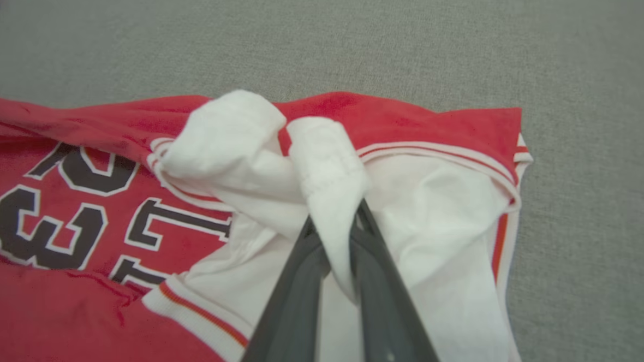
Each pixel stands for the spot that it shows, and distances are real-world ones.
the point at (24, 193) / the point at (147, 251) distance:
104 millimeters
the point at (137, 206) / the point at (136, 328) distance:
65 millimeters
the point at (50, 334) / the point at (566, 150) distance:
274 millimeters
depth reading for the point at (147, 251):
138 millimeters
